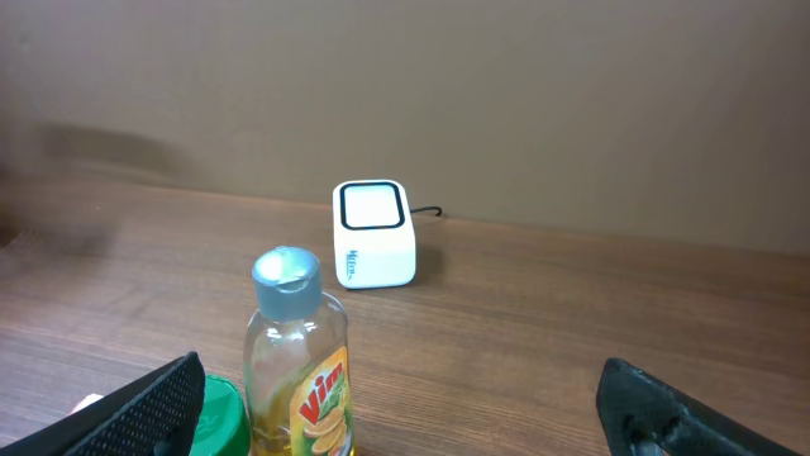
> Checking alignment with the bottle at pixel (296, 352): does the arm go left or right?
left
> Find the offset of the green lid from the fingertip point, expressed in the gripper frame. Use cm.
left by 8.9, down by 10.6, forward by 7.1
> Quick check: fingertips to the bottle at pixel (296, 352), along the approach axis, how far? Use cm. Just the number.
8.3
